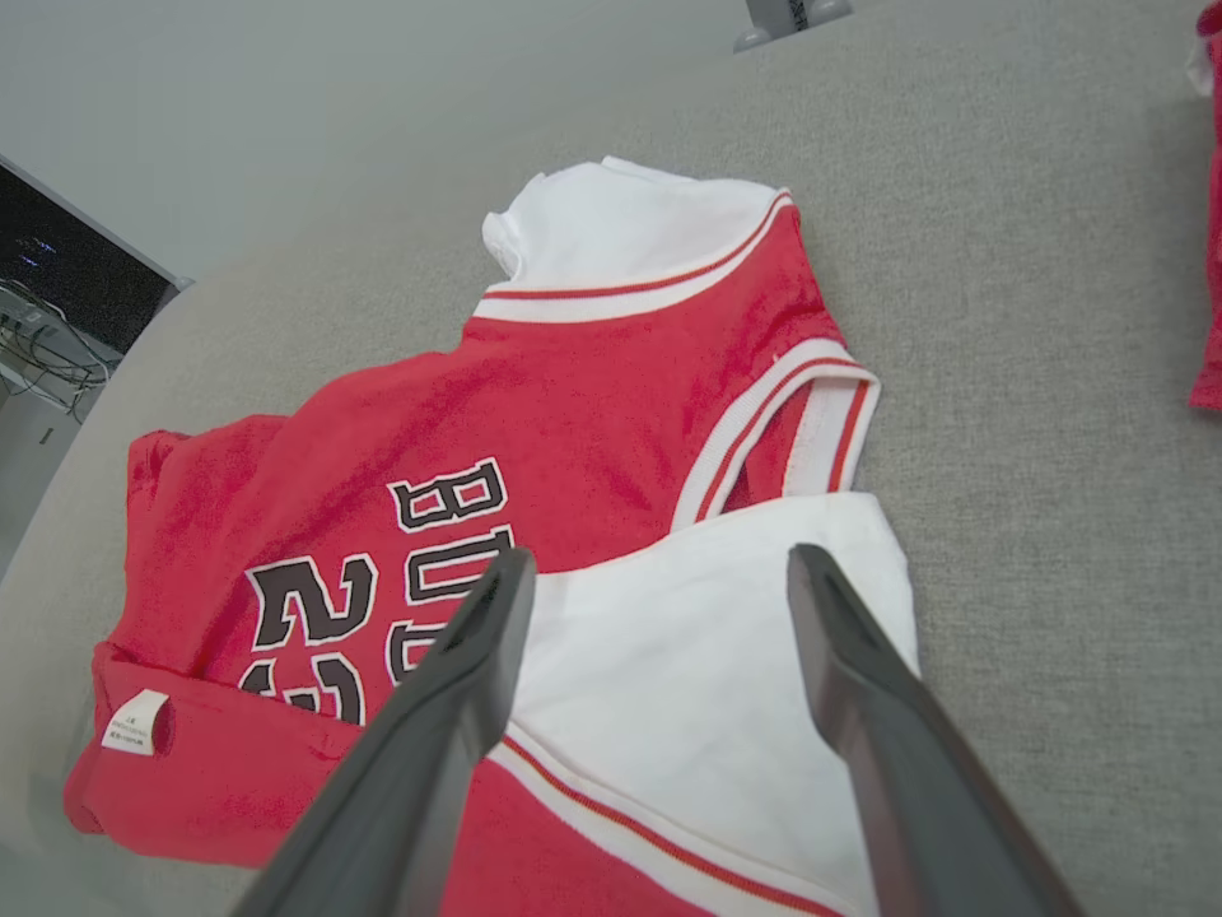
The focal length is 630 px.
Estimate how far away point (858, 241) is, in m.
0.23
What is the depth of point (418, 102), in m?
0.67
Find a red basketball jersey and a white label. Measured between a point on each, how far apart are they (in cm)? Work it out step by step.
Red basketball jersey: pixel (602, 395), depth ≈ 24.0 cm
White label: pixel (135, 722), depth ≈ 28.7 cm
Offset in the image plane ≈ 26.5 cm
Depth offset = 28.7 − 24.0 = 4.7 cm
Total distance = √(offset in the image plane² + depth offset²) = √(26.5² + 4.7²) = 26.9 cm
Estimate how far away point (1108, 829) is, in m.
0.14
